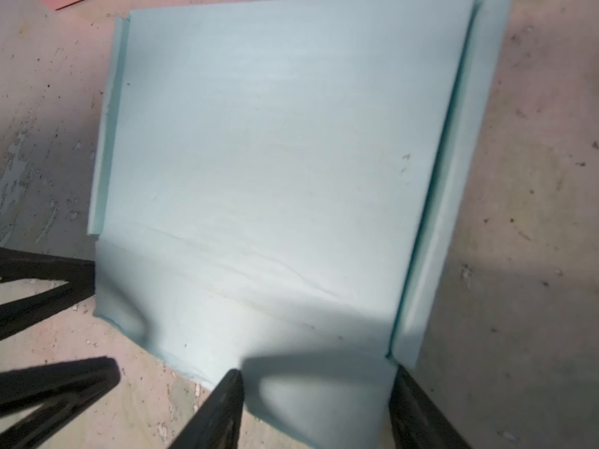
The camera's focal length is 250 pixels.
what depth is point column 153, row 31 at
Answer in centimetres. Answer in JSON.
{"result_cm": 12.3}
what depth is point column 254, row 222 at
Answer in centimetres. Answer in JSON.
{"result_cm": 9.5}
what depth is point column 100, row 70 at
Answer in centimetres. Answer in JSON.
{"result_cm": 23.0}
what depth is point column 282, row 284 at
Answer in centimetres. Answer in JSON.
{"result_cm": 8.8}
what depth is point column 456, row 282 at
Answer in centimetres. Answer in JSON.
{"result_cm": 10.5}
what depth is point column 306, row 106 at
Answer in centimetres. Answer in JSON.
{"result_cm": 9.0}
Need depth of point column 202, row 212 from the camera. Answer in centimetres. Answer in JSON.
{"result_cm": 10.4}
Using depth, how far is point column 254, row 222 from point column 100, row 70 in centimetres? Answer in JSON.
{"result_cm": 23.7}
